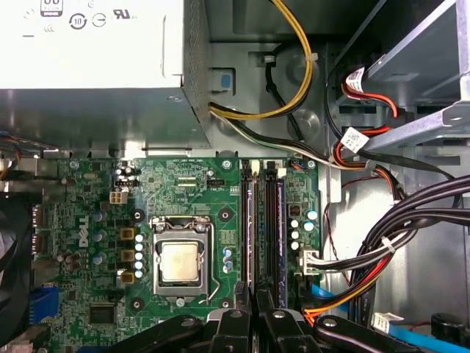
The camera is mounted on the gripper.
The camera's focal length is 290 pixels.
what length is the CPU socket
(A) 6.6 centimeters (B) 4.0 centimeters
-> (A) 6.6 centimeters
Would the CPU socket go between two walls 11 centimeters apart?
(A) No (B) Yes
-> (B) Yes
Where along the depth axis is the CPU socket, counting from the camera?
(A) 13.0 centimeters (B) 24.3 centimeters (C) 7.0 centimeters
-> (B) 24.3 centimeters
